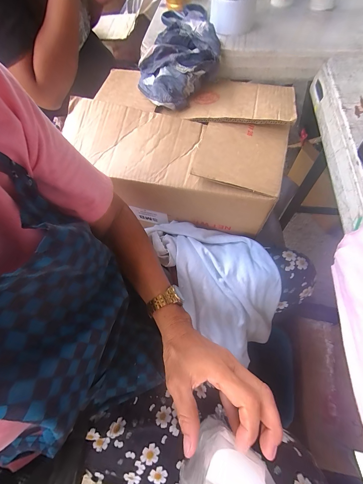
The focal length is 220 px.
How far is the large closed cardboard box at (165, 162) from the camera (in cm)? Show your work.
Edges: (65, 121), (284, 165)
Physical size: about 41.9 cm
Apparent size = sqrt((284 - 65)^2 + (165 - 121)^2) = 223 px
Distance = focal length * physical size / apparent size = 220 * 41.9 / 223 = 41.3 cm
